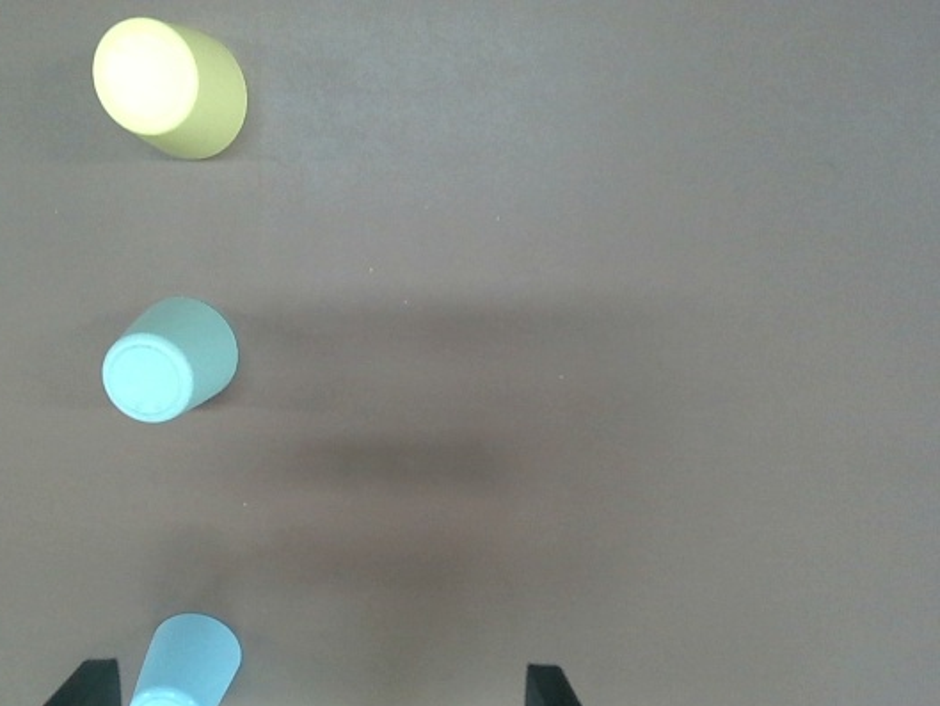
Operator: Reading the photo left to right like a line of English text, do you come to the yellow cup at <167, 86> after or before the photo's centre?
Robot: before
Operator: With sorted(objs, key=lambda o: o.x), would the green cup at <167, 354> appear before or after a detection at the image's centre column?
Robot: before
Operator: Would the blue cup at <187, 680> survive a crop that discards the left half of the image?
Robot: no
